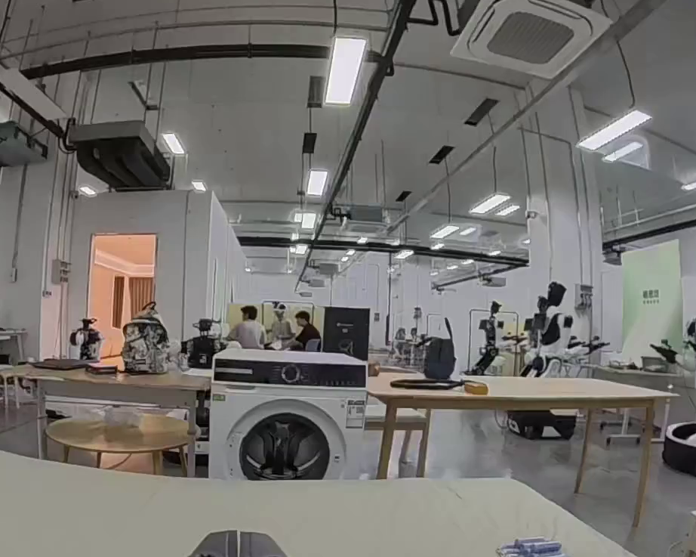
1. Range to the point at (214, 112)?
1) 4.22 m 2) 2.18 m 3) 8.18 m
3
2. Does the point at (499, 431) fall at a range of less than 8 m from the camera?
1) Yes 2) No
1
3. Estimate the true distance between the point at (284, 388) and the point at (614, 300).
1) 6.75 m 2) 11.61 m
1
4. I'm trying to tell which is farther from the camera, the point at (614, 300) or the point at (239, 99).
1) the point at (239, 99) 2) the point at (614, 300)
1
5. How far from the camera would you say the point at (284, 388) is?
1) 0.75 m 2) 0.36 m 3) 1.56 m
3
